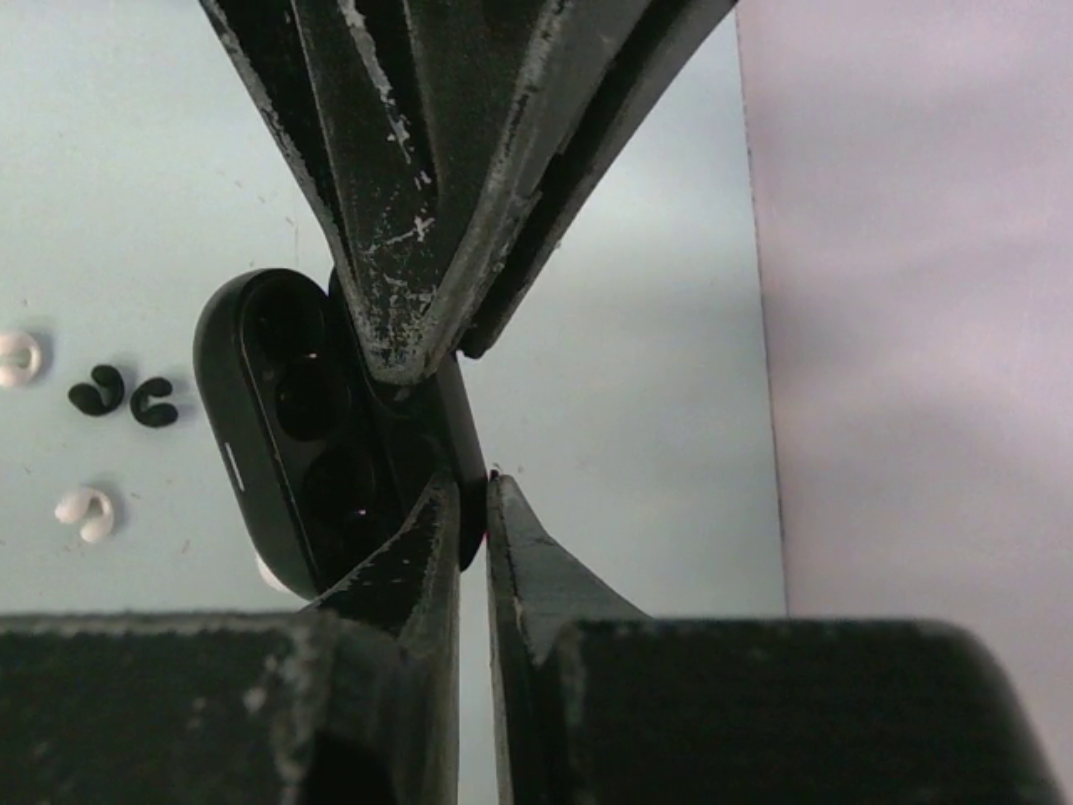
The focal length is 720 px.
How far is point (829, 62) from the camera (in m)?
0.556
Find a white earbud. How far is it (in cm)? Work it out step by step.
Position in the image: (14, 344)
Endpoints: (11, 330), (16, 384)
Span in pixels = sqrt((16 - 11)^2 + (384 - 330)^2) = 54 px
Real span: about 2.6 cm
Depth = focal length * real span / span in pixels = 720 * 2.6 / 54 = 34.7 cm
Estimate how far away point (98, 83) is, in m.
0.382
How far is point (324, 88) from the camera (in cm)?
10.9
